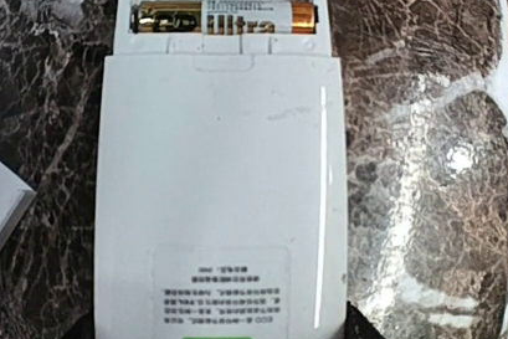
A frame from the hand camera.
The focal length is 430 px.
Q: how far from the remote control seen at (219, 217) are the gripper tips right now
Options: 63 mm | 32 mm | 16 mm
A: 32 mm
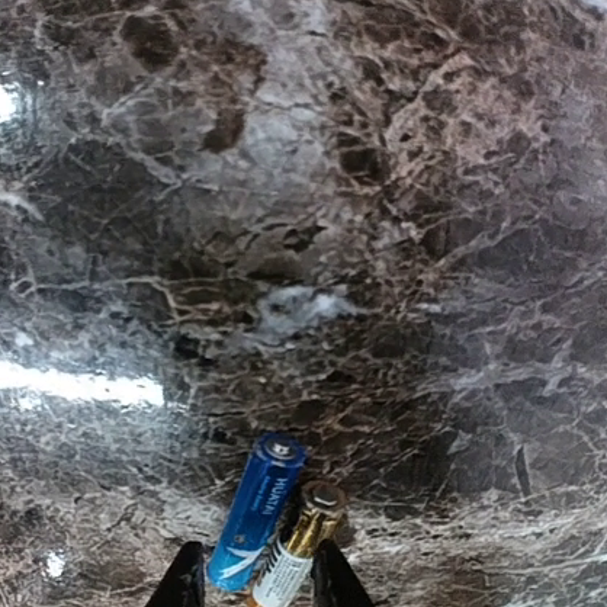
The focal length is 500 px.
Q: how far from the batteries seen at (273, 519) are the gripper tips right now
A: 10 mm.
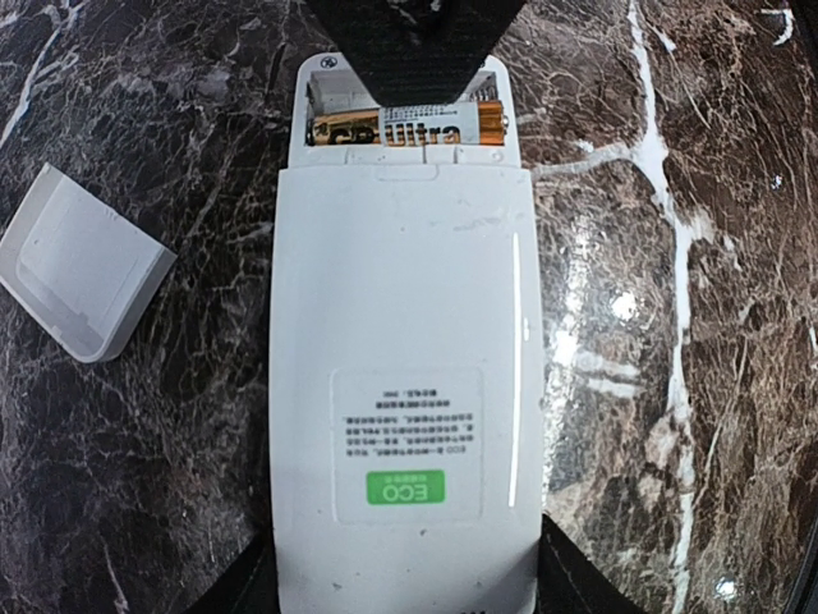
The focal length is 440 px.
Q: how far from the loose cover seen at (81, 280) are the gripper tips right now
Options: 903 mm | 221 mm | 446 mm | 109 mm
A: 109 mm
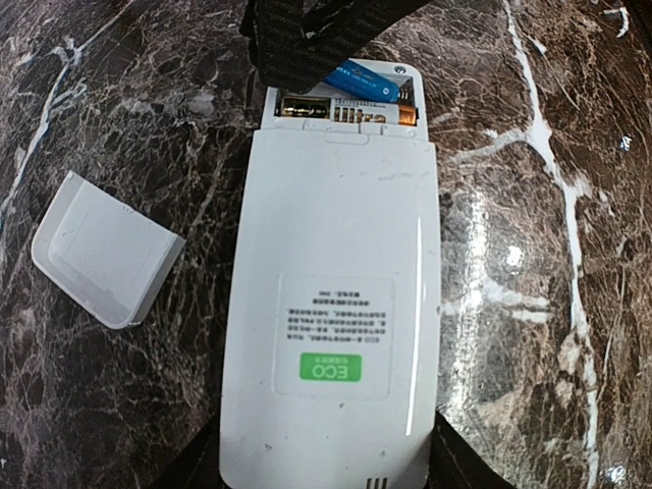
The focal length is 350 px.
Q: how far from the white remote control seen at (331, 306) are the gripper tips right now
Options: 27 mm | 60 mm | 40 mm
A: 40 mm
